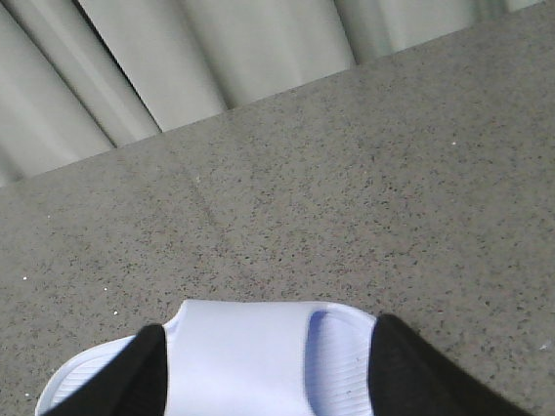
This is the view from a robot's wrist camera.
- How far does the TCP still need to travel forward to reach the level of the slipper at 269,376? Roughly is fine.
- ~11 cm
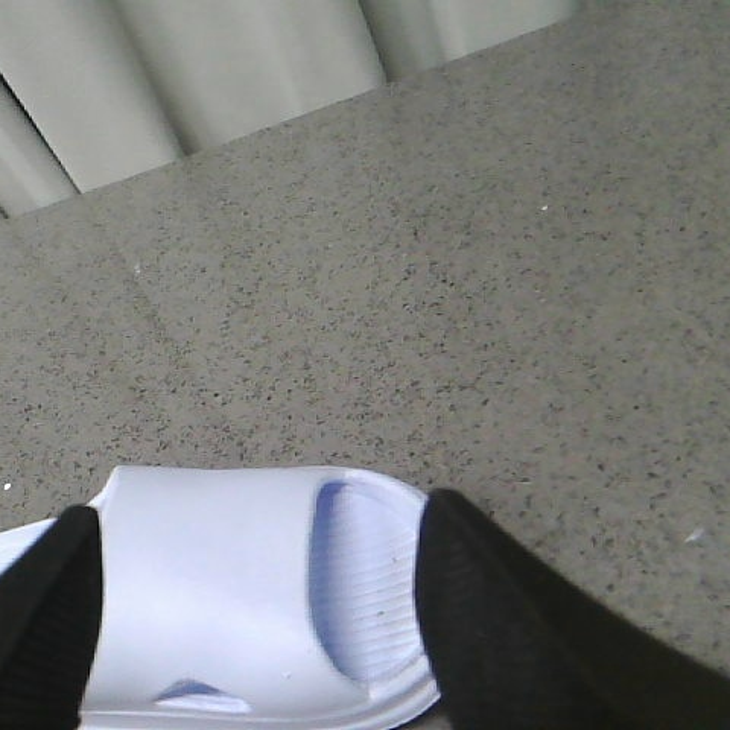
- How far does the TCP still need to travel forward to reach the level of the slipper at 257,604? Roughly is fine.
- ~9 cm
